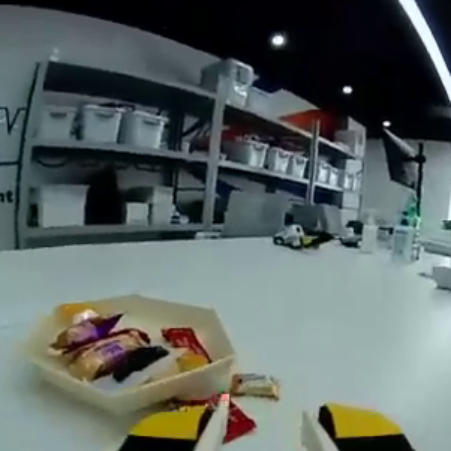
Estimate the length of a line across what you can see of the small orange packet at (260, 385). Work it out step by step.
Physical span ≈ 4.0 cm
Opposite edges: (231, 383), (279, 387)
Span in pixels = √((279 - 231)² + (387 - 383)²) = 48 px
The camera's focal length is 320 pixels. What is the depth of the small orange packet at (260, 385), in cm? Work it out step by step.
Depth = focal length · physical span / span in pixels = 320 · 4.0 / 48 = 26.7 cm
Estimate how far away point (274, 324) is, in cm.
42.2
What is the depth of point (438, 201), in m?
4.863
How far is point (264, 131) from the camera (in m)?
3.263
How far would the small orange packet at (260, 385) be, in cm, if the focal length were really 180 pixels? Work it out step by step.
Depth = focal length · physical span / span in pixels = 180 · 4.0 / 48 = 15.0 cm
